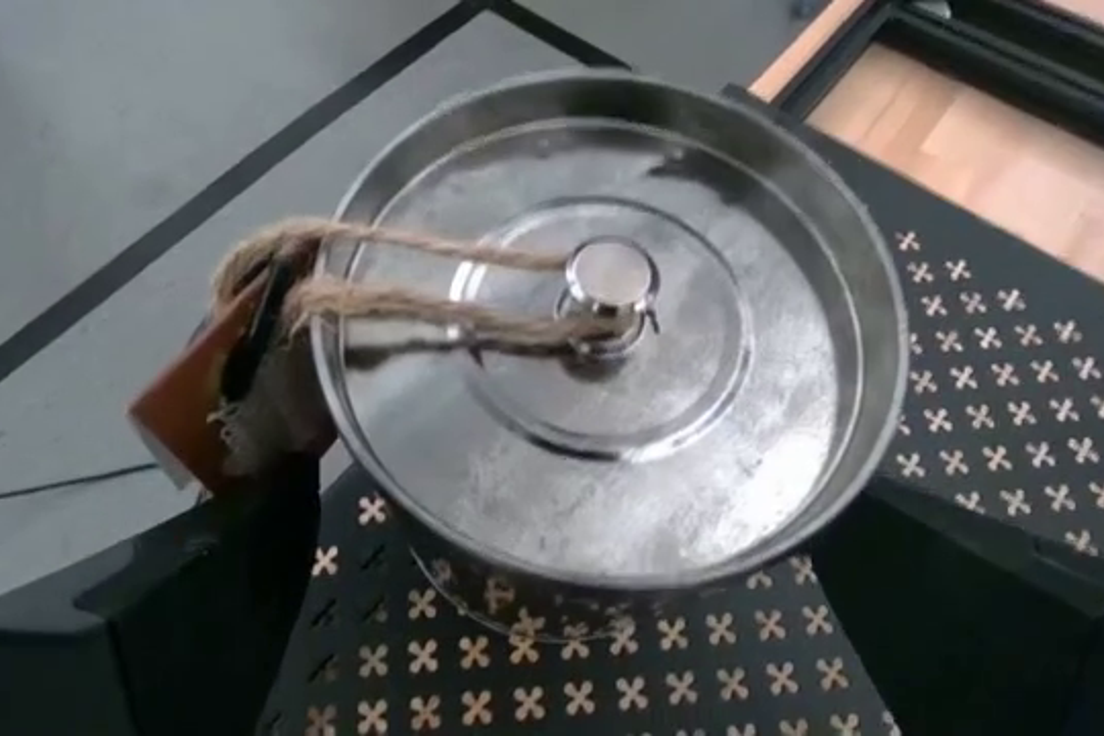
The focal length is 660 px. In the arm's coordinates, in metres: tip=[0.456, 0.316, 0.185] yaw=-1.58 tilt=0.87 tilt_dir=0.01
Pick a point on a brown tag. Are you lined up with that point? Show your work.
Brown tag: pixel (225, 399)
Going straight down, the gripper lands at: (567, 489)
Gap right in the picture ≈ -0.048 m
Gap up in the picture ≈ 0.005 m
Picture right, in the arm's axes = (cos(yaw), sin(yaw)) = (cos(-1.58), sin(-1.58)) = (-0.009, -1.000)
Picture up, in the arm's axes = (-sin(yaw), cos(yaw)) = (1.000, -0.009)
Move = gap right × picture right + gap up × picture up = -0.048 × (-0.009, -1.000) + 0.005 × (1.000, -0.009) = (0.005, 0.048) m
Target = tip + move = (0.456, 0.316) + (0.005, 0.048) = (0.461, 0.364) m
Distance to move = √(0.005² + 0.048²) = 0.048 m
Lined up (within 0.02 m)? 0.048 ≥ 0.02, so no
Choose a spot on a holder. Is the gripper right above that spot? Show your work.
Holder: pixel (614, 336)
Going straight down, the gripper lands at: (567, 489)
Gap right in the picture ≈ 0.006 m
Gap up in the picture ≈ 0.013 m
Picture right, in the arm's axes = (cos(yaw), sin(yaw)) = (cos(-1.58), sin(-1.58)) = (-0.009, -1.000)
Picture up, in the arm's axes = (-sin(yaw), cos(yaw)) = (1.000, -0.009)
Move = gap right × picture right + gap up × picture up = 0.006 × (-0.009, -1.000) + 0.013 × (1.000, -0.009) = (0.013, -0.006) m
Target = tip + move = (0.456, 0.316) + (0.013, -0.006) = (0.469, 0.310) m
Distance to move = √(0.013² + (-0.006)²) = 0.014 m
Lined up (within 0.02 m)? 0.014 < 0.02, so yes
